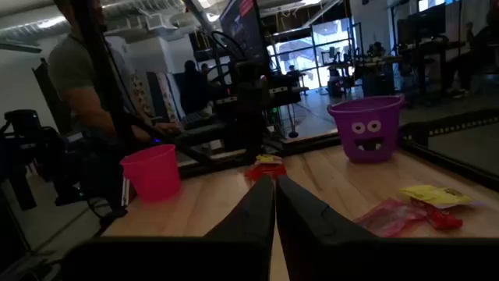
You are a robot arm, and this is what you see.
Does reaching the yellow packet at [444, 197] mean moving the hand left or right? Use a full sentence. The yellow packet at [444, 197] lies to the gripper's right.
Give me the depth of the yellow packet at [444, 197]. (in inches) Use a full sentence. Measured from the camera, the yellow packet at [444, 197] is 14.7 inches away.
